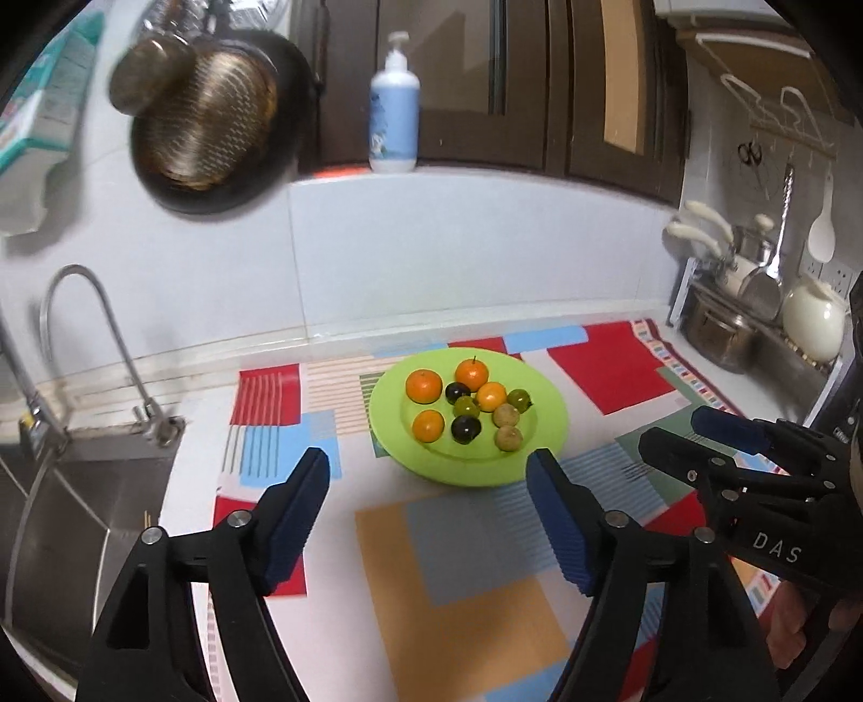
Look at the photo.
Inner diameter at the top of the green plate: 7.7 inches
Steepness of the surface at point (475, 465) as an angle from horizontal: 19 deg
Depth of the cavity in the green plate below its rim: 0.6 inches
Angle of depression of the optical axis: 33 deg
